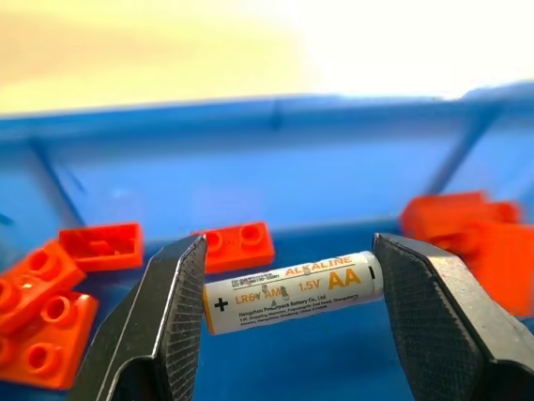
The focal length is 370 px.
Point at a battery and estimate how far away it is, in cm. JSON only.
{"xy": [295, 292], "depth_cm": 10.0}
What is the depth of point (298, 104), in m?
0.108
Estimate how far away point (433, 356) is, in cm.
6.9
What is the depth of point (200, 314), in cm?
9.4
